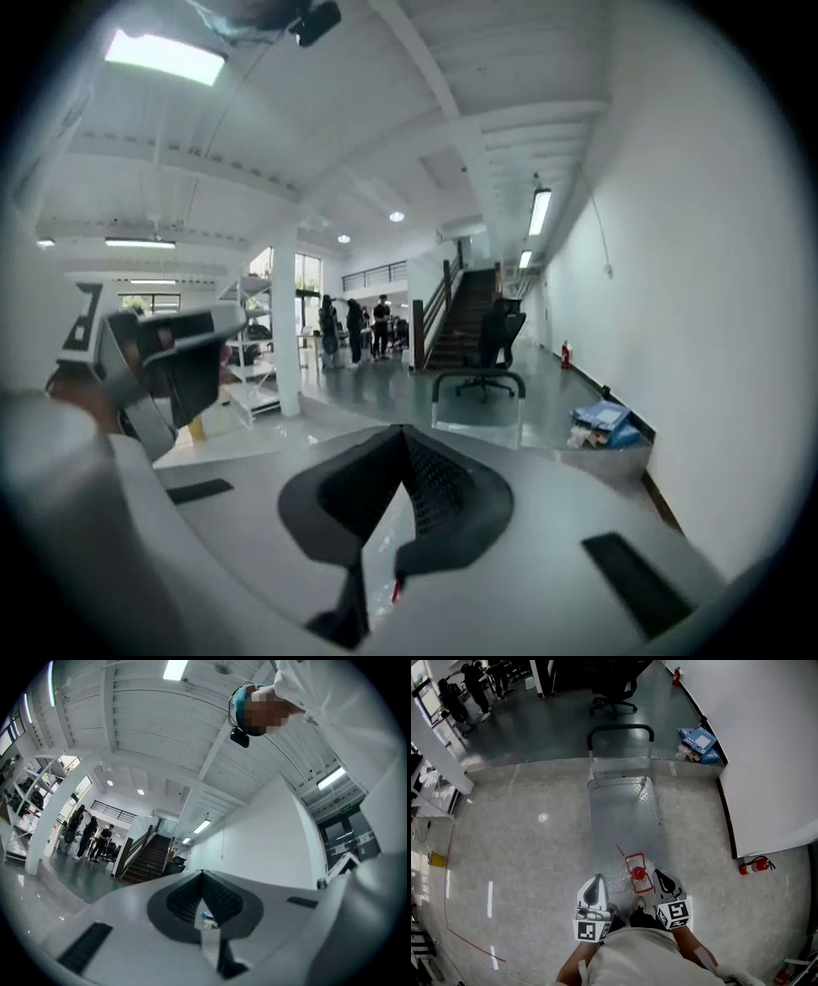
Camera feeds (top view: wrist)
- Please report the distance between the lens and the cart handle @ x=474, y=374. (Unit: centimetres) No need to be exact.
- 102 centimetres
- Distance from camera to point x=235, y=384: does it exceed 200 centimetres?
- yes
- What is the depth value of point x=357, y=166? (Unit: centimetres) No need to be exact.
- 143 centimetres
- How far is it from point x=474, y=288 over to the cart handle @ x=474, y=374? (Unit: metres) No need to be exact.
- 4.73 metres
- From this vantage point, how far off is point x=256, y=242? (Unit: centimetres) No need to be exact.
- 265 centimetres
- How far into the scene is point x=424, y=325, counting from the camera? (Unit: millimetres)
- 3618 millimetres
